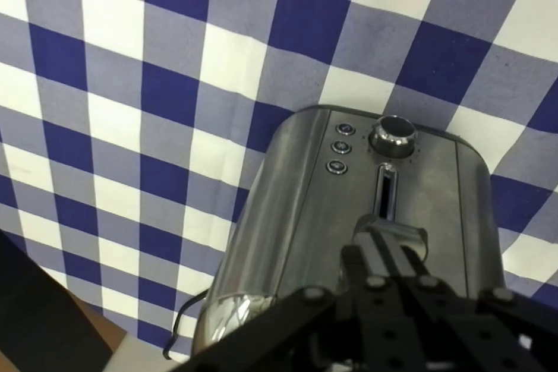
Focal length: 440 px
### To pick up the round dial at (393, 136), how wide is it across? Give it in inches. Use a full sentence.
From the image, the width of the round dial at (393, 136) is estimated at 1.0 in.

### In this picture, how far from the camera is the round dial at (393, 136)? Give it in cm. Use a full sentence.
In this image, the depth of the round dial at (393, 136) is roughly 24.3 cm.

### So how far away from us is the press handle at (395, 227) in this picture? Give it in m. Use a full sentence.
The press handle at (395, 227) sits 0.177 m from the camera.

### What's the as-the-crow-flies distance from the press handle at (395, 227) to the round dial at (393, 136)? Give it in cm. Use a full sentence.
A string stretched from the press handle at (395, 227) to the round dial at (393, 136) would measure 8.4 cm.

